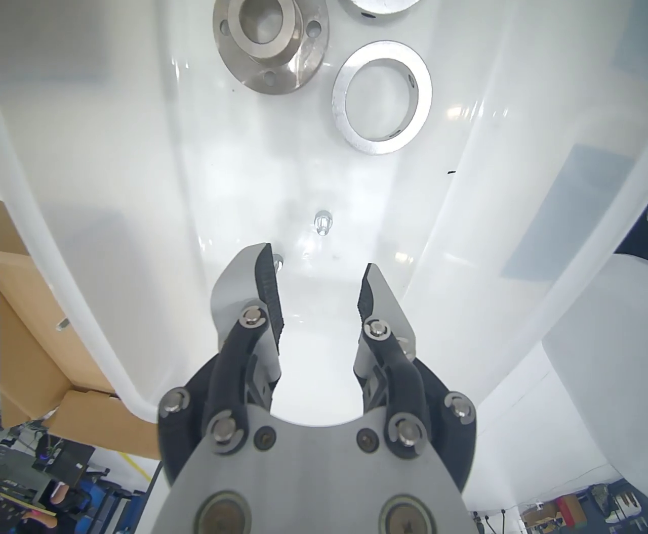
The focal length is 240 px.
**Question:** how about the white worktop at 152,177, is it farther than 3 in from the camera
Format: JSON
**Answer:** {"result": true}

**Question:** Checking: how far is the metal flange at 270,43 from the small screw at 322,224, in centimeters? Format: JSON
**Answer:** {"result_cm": 10.2}

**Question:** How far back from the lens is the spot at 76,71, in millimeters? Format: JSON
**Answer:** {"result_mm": 111}

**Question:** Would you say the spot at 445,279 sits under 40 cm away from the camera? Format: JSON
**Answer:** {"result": true}

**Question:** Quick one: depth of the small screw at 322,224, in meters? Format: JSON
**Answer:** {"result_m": 0.174}

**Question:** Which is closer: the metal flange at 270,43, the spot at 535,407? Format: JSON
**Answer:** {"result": "metal flange at 270,43"}

